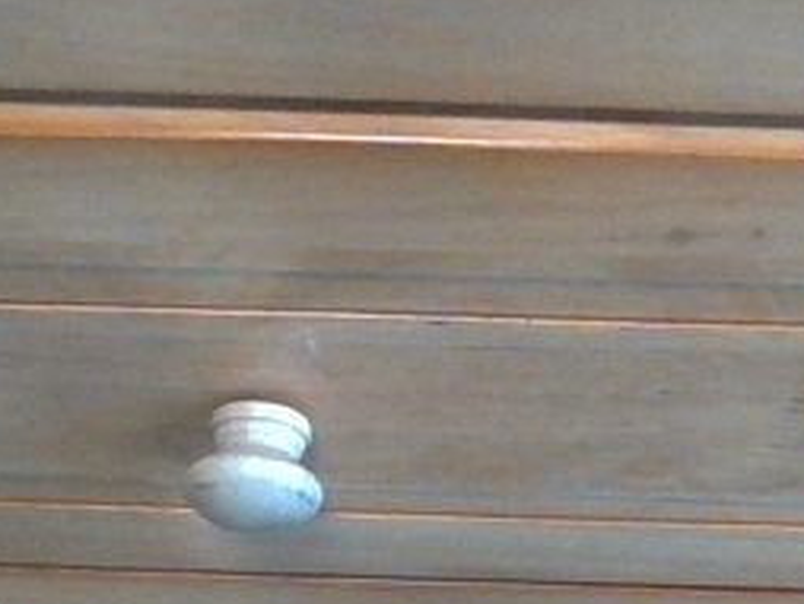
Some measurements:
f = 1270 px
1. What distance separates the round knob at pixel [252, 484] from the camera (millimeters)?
217 mm
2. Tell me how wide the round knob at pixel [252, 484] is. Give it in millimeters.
19 mm
